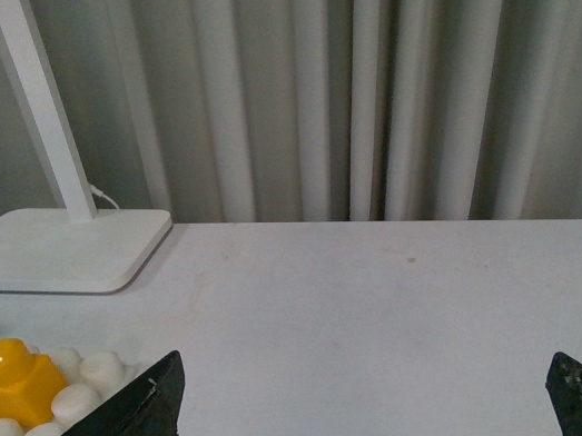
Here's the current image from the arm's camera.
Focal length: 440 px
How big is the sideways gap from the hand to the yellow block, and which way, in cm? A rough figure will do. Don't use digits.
Left by nineteen centimetres.
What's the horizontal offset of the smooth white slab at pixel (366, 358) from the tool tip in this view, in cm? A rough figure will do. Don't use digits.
Right by three centimetres.
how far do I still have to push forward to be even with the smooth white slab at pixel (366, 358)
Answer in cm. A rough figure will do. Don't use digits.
Eighteen centimetres.
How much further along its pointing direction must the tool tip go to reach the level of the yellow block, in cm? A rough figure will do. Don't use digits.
Eleven centimetres.
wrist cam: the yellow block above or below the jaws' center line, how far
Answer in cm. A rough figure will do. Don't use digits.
Down by twelve centimetres.
